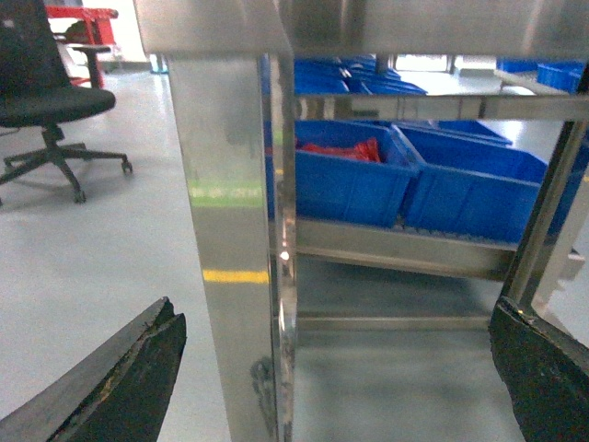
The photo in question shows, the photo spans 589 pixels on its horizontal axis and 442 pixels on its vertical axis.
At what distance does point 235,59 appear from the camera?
0.453ft

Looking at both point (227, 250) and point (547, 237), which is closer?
point (227, 250)

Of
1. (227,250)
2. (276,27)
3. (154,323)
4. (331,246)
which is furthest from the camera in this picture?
(331,246)

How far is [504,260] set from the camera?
36.26 inches

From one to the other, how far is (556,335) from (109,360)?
0.309ft

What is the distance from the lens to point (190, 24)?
129mm

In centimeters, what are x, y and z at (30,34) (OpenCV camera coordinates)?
(-123.3, -87.6, 165.4)

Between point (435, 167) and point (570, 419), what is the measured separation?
32.49 inches

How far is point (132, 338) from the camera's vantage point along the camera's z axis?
7.9 cm

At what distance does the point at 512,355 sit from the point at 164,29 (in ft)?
0.488

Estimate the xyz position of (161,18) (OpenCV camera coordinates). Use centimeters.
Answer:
(-4.9, -7.3, 12.7)

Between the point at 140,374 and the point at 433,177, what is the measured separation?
0.869 m

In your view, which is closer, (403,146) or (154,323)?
(154,323)

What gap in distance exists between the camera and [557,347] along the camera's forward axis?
0.248 ft

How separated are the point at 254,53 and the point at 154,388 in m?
0.116

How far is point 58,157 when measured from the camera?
1.733m

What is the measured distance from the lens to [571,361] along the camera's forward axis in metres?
0.072

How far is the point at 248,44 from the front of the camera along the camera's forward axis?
134 millimetres

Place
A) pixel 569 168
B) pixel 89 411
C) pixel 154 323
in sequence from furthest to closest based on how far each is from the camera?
1. pixel 569 168
2. pixel 154 323
3. pixel 89 411

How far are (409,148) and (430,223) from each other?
0.199 metres

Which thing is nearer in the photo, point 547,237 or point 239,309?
point 239,309

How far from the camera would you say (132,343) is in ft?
0.253

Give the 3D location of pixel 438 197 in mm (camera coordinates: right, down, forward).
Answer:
(331, -74, 895)
